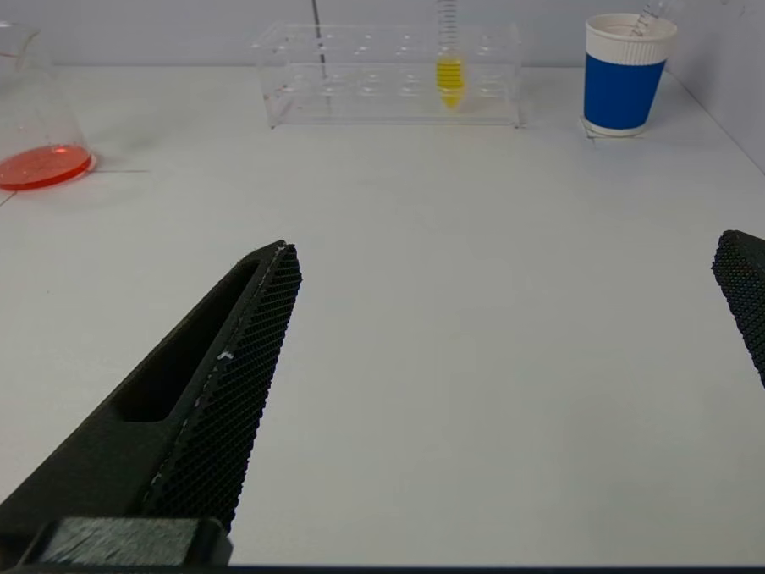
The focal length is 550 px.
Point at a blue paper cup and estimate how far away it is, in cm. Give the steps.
Position in the image: (627, 58)
Endpoints: (627, 135), (632, 13)
Size in pixels = √((632 − 627)² + (135 − 13)²) = 122 px
Real size ≈ 10.9 cm
Distance = focal length × real size ÷ size in pixels = 550 × 10.9 ÷ 122 = 49.1 cm
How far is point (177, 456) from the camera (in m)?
0.072
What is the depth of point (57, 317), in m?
0.312
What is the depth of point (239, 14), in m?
0.620
